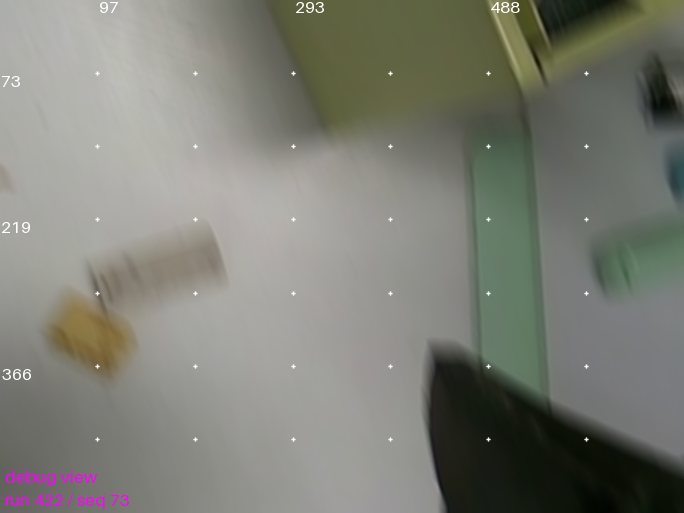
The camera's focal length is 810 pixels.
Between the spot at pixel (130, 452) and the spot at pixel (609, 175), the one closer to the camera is the spot at pixel (130, 452).
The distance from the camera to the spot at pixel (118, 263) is 0.333 m.
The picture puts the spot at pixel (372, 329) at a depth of 0.375 m.
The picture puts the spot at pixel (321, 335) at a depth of 0.368 m.
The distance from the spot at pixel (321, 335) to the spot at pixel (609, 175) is 0.157 m.
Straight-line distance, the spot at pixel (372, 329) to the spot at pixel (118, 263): 0.120 m.
